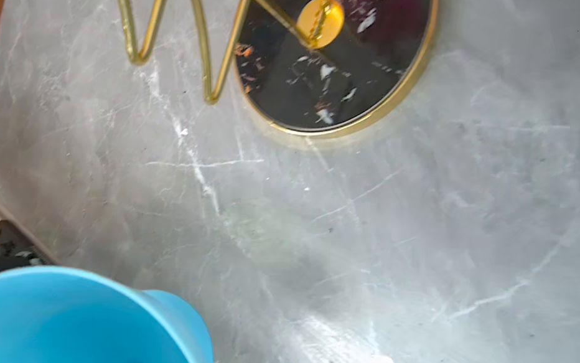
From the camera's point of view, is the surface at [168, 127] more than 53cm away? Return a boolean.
False

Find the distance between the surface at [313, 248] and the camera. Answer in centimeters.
Along the camera's viewing axis, the surface at [313, 248] is 33.5cm out.

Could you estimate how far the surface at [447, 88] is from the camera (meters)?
The camera sees the surface at [447, 88] at a depth of 0.304m.

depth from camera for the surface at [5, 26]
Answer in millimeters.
Relative to the camera, the surface at [5, 26] sits at a depth of 545mm.

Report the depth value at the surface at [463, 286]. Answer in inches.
The camera is separated from the surface at [463, 286] by 11.5in.

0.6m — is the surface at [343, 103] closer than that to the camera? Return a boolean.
True

